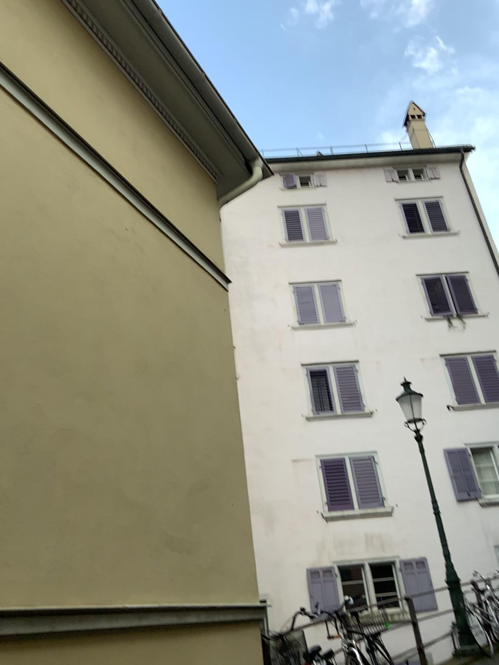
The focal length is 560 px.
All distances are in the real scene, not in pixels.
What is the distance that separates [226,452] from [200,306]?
129cm

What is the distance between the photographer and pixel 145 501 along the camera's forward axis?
335cm

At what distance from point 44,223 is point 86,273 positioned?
1.29ft

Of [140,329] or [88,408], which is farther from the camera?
[140,329]

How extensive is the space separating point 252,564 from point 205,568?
790 millimetres

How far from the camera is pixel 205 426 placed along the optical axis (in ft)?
14.2

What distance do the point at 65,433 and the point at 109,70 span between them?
3.23 m

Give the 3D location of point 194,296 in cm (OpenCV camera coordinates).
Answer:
(-49, -30, 489)

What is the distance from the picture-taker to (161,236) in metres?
4.59

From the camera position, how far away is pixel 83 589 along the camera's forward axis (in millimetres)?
2709

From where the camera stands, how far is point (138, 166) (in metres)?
4.59

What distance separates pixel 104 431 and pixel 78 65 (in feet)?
9.20

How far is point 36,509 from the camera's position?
2.59 m

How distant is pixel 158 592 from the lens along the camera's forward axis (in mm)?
3219

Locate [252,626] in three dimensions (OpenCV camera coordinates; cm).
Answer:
(1, 216, 407)

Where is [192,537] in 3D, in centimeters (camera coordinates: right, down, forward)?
(-39, 137, 369)

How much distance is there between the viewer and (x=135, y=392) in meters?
3.59

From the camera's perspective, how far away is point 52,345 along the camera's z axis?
3.03m

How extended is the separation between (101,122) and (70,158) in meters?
0.69
